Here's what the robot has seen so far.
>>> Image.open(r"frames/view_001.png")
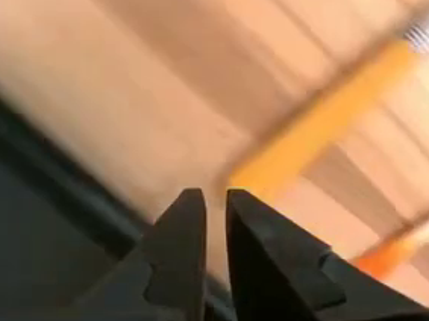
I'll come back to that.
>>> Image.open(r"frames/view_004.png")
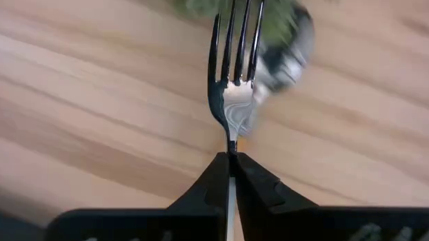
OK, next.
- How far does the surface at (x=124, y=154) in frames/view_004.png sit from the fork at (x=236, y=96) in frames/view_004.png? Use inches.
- I get 4.8 inches.
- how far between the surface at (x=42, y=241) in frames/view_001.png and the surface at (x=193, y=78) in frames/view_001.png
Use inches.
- About 3.3 inches, straight-line.
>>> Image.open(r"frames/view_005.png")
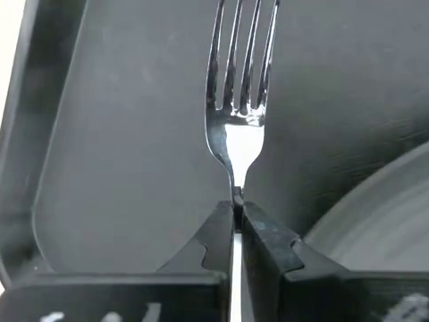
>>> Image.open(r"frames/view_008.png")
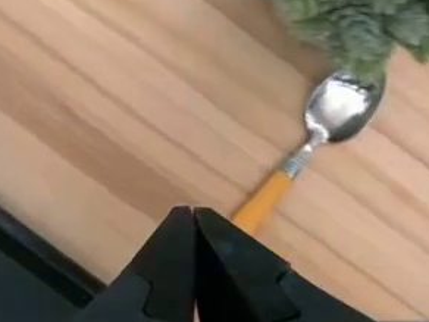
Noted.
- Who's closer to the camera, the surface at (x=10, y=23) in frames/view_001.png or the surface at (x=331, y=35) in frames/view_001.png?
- Pretty sure it's the surface at (x=10, y=23) in frames/view_001.png.
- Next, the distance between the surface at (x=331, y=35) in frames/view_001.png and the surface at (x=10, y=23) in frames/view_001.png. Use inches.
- My estimate is 5.0 inches.
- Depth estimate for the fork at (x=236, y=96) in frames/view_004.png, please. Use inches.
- About 4.2 inches from the camera.
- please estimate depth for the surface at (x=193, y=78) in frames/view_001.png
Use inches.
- Roughly 7.5 inches from the viewpoint.
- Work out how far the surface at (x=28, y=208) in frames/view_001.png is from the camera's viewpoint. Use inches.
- It's 7.1 inches away.
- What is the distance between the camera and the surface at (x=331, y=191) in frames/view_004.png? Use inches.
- Around 7.0 inches.
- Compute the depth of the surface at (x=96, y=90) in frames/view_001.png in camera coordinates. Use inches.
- It's roughly 7.1 inches from the lens.
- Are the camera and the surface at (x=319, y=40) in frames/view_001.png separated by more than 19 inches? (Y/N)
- N
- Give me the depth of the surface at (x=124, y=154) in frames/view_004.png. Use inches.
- Estimated at 7.3 inches.
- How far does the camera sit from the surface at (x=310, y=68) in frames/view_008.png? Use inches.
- I'd say 13.4 inches.
